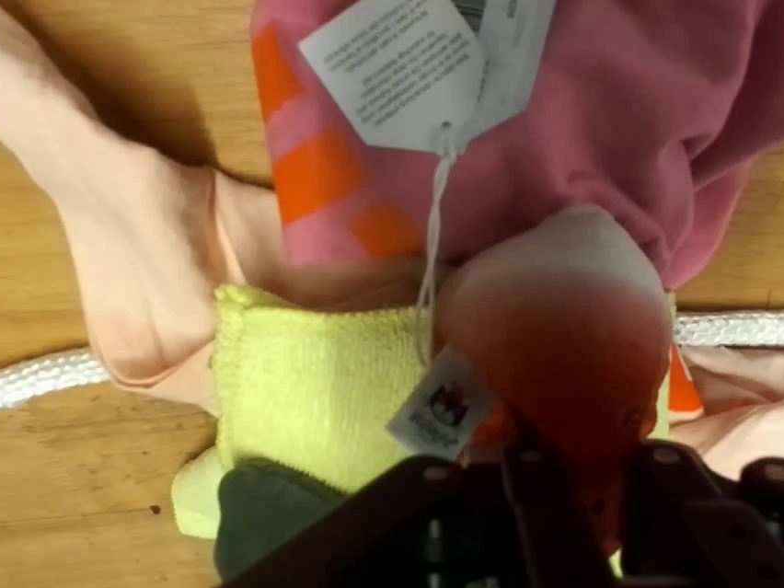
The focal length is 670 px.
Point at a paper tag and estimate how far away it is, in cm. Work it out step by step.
Location: (444, 410)
Edges: (415, 388), (475, 431)
Size in the image = sqrt((475 - 415)**2 + (431 - 388)**2) = 74 px
Real size ~ 1.7 cm
Distance = focal length * real size / size in the image = 670 * 1.7 / 74 = 15.4 cm
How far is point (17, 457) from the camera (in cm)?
30.3
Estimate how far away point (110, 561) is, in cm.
35.1
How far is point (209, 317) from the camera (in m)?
0.224
